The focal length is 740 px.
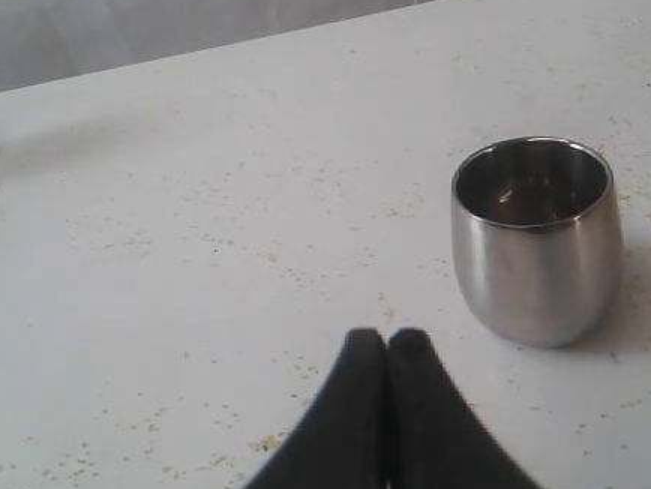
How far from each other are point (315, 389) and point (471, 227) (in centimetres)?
10.2

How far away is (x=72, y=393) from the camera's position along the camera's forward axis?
0.367m

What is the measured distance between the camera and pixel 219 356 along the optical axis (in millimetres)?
363

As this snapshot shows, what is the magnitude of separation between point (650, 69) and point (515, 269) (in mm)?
288

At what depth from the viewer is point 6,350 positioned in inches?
15.92

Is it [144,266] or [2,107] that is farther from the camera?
[2,107]

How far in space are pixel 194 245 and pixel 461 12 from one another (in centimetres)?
35.8

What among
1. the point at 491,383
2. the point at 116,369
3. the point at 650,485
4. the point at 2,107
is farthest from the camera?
the point at 2,107

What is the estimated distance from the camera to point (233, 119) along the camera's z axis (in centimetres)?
57.6

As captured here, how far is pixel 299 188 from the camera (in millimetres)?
470

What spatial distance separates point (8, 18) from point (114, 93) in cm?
18.7

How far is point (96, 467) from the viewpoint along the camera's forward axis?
1.074 ft

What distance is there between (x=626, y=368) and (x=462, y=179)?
0.337 ft

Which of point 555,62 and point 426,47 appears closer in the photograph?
point 555,62

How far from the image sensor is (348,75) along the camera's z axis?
1.953ft

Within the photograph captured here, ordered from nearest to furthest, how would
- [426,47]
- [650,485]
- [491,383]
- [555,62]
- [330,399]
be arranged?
[330,399] < [650,485] < [491,383] < [555,62] < [426,47]

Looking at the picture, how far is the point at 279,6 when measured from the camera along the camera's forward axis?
2.485ft

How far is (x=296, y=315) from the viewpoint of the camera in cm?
37.3

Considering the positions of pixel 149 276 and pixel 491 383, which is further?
pixel 149 276

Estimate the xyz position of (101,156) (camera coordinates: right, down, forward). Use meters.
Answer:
(-0.169, -0.067, 0.572)

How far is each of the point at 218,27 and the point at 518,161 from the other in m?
0.521

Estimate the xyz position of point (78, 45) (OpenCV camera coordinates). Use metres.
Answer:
(-0.258, -0.209, 0.785)

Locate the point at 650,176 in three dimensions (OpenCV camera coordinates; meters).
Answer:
(0.181, -0.038, 0.402)
